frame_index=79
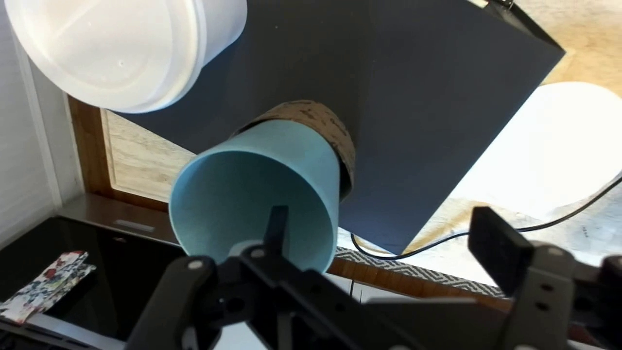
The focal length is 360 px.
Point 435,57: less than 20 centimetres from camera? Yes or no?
no

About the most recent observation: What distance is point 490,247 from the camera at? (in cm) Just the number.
14

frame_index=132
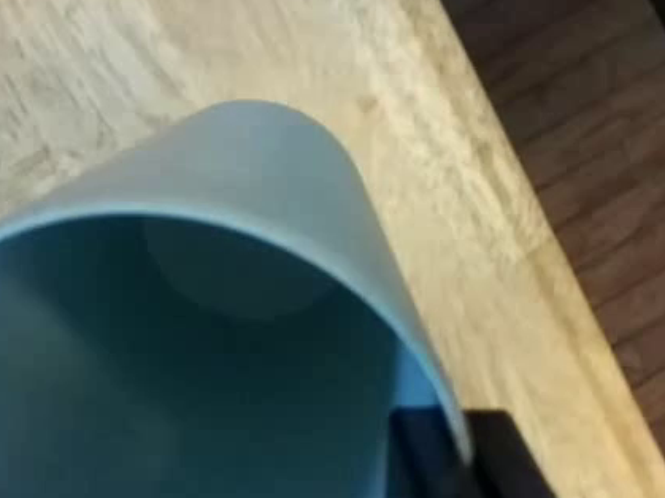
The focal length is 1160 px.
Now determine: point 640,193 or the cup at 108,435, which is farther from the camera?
point 640,193

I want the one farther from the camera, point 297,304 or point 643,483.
point 643,483

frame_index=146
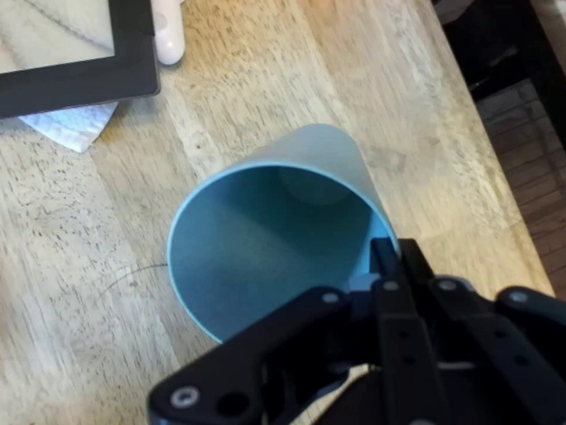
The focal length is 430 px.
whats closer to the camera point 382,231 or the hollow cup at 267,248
point 382,231

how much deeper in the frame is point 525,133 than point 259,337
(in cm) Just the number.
121

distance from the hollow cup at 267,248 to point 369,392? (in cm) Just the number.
15

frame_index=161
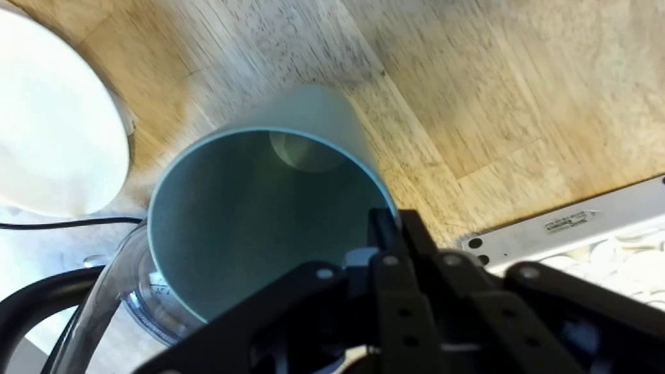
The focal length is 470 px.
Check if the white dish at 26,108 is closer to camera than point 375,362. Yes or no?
no

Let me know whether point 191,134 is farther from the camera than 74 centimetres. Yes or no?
no

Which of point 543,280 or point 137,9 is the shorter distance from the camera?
point 543,280

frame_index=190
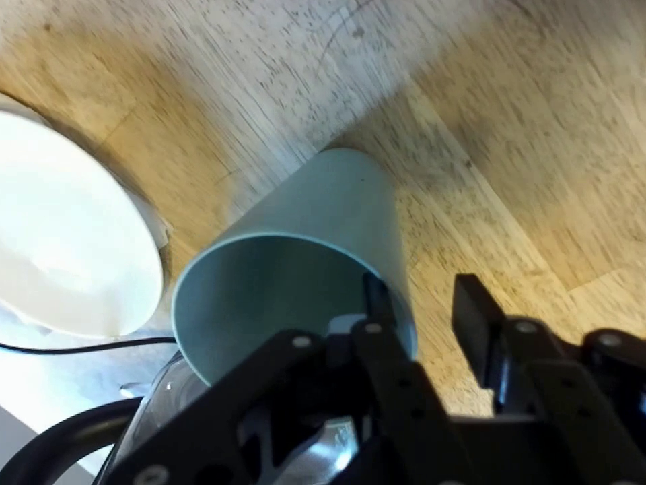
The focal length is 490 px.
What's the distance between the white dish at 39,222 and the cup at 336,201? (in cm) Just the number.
25

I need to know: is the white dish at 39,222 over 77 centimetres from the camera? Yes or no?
no

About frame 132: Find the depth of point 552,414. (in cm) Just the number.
51

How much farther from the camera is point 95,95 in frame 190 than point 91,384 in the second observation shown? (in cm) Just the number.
5

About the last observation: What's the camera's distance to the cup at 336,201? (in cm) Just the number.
18

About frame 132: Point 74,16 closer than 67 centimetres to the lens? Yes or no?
yes

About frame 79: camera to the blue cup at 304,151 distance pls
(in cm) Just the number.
18

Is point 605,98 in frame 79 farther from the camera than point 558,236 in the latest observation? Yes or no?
yes

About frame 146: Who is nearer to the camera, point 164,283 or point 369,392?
point 369,392

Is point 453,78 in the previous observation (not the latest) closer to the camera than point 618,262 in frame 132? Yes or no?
yes

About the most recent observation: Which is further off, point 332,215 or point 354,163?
point 354,163

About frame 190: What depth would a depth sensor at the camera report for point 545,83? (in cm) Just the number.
23

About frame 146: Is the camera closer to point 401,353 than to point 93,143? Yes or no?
yes

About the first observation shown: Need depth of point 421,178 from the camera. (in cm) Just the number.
28

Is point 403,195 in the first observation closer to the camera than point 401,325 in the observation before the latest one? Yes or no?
no

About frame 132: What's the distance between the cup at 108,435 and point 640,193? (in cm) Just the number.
141

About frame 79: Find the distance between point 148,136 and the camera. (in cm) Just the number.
56

